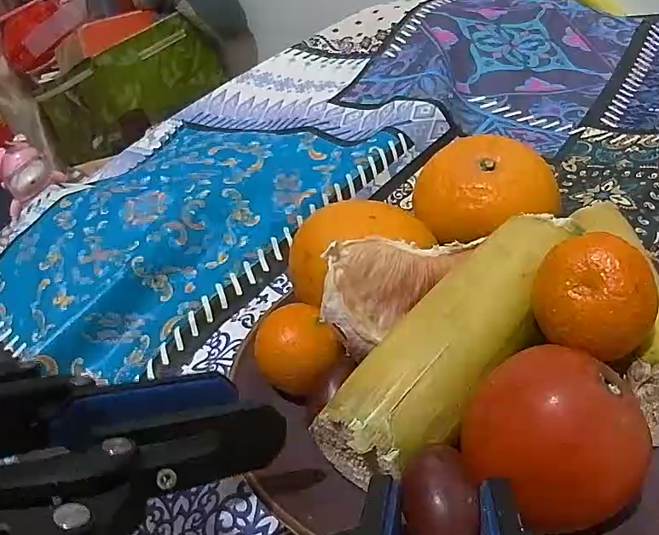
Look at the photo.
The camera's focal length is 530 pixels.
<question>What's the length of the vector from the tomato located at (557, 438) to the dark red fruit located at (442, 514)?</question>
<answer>1.3 inches</answer>
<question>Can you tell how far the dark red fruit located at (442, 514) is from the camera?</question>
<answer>4.3 inches</answer>
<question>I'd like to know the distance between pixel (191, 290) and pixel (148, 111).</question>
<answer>49.9 inches</answer>
